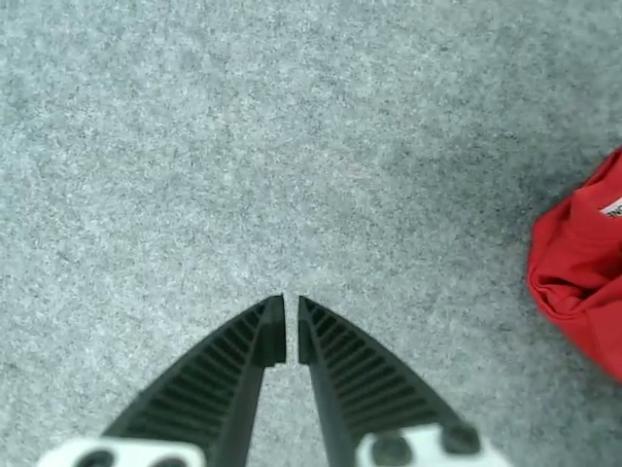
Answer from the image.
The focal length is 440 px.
**how about the red shirt near (583, 282), is it farther than 400 millimeters from the camera
Yes or no?**
No

**how about the spot at pixel (289, 328), is it farther than 120 millimeters from the camera
Yes or no?**
Yes

**how about the spot at pixel (53, 218), is it farther than 170 millimeters from the camera
Yes or no?**
Yes

**how about the spot at pixel (70, 186), is it farther than 670 millimeters from the camera
Yes or no?**
No

**how about the spot at pixel (471, 431), is it farther than 100 millimeters from the camera
Yes or no?**
No

**how about the spot at pixel (329, 108), is it farther than 200 millimeters from the camera
Yes or no?**
Yes

**Depth to the spot at pixel (264, 60), please.**
Around 251 millimeters

**what's the real distance the red shirt near (583, 282) to the spot at pixel (264, 60)**
Around 207 millimeters

